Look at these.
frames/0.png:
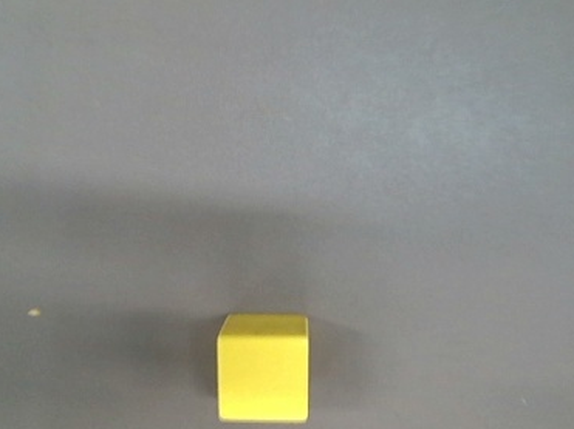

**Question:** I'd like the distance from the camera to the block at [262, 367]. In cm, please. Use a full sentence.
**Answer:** The block at [262, 367] lies at roughly 30.7 cm from the camera.

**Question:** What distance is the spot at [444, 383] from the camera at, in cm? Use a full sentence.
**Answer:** In this image, the depth of the spot at [444, 383] is roughly 36.0 cm.

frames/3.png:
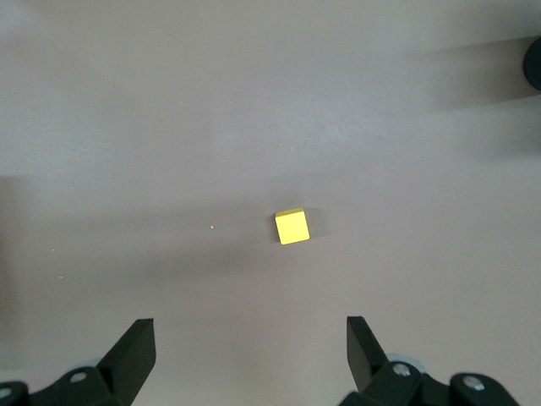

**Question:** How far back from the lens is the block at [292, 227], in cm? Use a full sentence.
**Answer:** The distance between the lens and the block at [292, 227] is 55.2 cm.

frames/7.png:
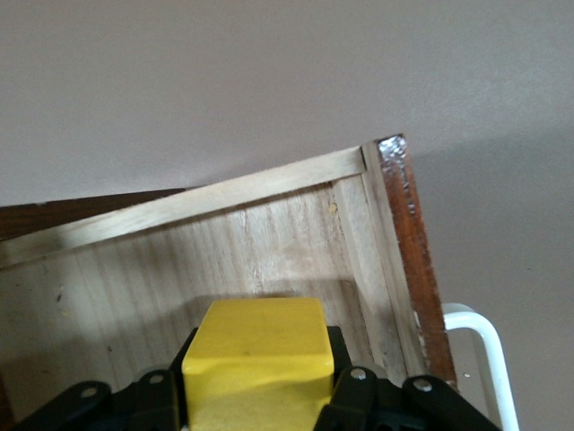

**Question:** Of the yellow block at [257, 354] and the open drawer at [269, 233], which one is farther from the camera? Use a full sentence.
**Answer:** Comparing the yellow block at [257, 354] and the open drawer at [269, 233], the more distant object is the open drawer.

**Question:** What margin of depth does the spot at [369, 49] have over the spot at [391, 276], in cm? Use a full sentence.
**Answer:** The depth gap between the spot at [391, 276] and the farther spot at [369, 49] is 14.8 cm.

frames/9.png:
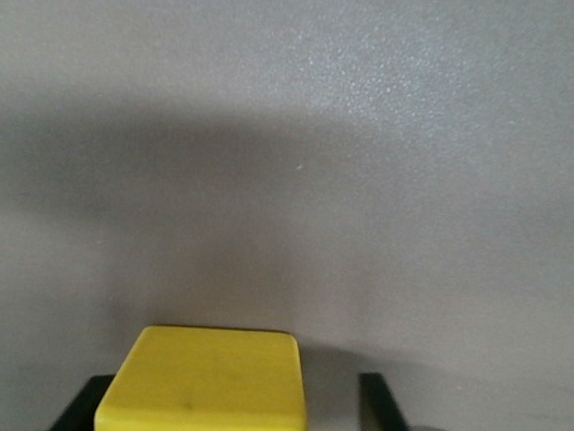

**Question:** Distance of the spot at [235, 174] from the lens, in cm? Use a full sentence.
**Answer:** The range from the camera to the spot at [235, 174] is 14.6 cm.

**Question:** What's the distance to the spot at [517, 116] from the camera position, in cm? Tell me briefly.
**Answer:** The spot at [517, 116] is at a depth of 14.5 cm.

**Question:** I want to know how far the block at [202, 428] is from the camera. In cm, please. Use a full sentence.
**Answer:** The block at [202, 428] has a depth from the camera of 11.1 cm.

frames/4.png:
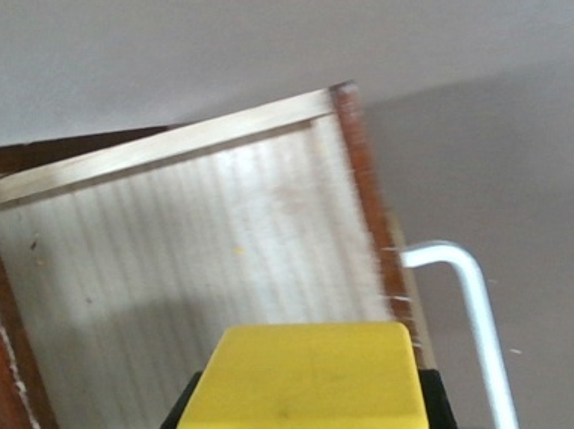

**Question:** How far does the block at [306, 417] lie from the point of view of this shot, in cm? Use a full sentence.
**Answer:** The camera sees the block at [306, 417] at a depth of 11.8 cm.

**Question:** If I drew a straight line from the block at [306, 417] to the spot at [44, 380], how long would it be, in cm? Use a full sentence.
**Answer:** A string stretched from the block at [306, 417] to the spot at [44, 380] would measure 19.9 cm.

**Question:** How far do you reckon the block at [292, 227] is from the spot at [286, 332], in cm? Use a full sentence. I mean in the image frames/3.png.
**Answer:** distance from the block at [292, 227] to the spot at [286, 332] is roughly 22.2 cm

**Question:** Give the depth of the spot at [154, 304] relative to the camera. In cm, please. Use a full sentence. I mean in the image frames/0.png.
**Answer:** Relative to the camera, the spot at [154, 304] sits at a depth of 36.4 cm.

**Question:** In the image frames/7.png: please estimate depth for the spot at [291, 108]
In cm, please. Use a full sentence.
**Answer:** Along the camera's viewing axis, the spot at [291, 108] is 28.6 cm out.

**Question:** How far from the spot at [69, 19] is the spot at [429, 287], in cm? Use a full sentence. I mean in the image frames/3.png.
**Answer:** In the real scene, the spot at [429, 287] and the spot at [69, 19] are separated by 80.3 cm, point to point.

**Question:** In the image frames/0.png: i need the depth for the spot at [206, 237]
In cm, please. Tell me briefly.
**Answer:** The camera depth at the spot at [206, 237] is 35.9 cm.

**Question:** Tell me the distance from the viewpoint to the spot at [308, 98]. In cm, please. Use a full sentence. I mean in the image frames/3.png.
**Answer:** The range from the camera to the spot at [308, 98] is 56.7 cm.

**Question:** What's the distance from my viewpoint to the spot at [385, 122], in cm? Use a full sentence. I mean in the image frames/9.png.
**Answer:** The range from the camera to the spot at [385, 122] is 14.4 cm.

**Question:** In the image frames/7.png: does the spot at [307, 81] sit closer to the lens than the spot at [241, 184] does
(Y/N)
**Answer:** N.

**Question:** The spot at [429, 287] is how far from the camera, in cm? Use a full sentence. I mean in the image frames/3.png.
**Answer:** The spot at [429, 287] lies at roughly 60.5 cm from the camera.

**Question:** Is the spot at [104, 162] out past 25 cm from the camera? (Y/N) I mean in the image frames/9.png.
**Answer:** N.

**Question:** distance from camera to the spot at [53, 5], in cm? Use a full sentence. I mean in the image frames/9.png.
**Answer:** The camera sees the spot at [53, 5] at a depth of 13.4 cm.

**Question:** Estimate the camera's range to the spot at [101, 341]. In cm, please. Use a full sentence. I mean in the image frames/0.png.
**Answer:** Measured from the camera, the spot at [101, 341] is 36.7 cm away.

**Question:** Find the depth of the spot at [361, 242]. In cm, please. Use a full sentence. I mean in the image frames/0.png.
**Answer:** The spot at [361, 242] has a depth from the camera of 35.5 cm.

